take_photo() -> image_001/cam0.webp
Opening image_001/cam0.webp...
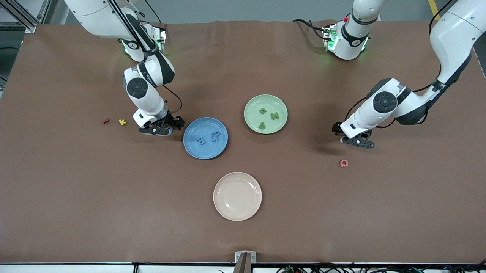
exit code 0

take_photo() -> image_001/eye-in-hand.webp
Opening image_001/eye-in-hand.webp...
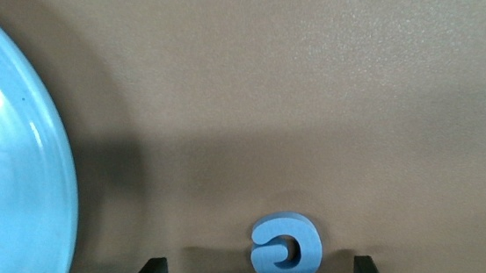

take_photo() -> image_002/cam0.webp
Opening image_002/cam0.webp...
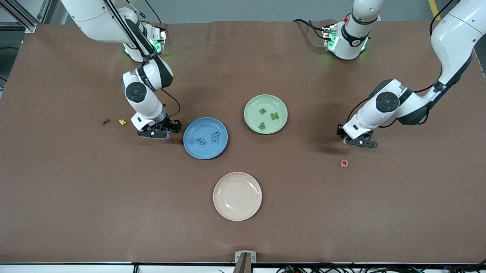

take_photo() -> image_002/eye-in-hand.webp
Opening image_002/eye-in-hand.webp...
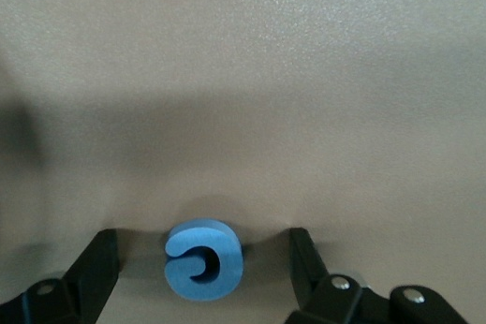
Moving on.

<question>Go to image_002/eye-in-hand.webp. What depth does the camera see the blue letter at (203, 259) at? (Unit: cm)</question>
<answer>14.3 centimeters</answer>
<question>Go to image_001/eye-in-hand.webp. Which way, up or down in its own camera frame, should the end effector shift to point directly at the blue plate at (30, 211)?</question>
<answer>Up</answer>
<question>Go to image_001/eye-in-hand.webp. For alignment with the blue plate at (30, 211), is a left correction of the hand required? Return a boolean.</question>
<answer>True</answer>
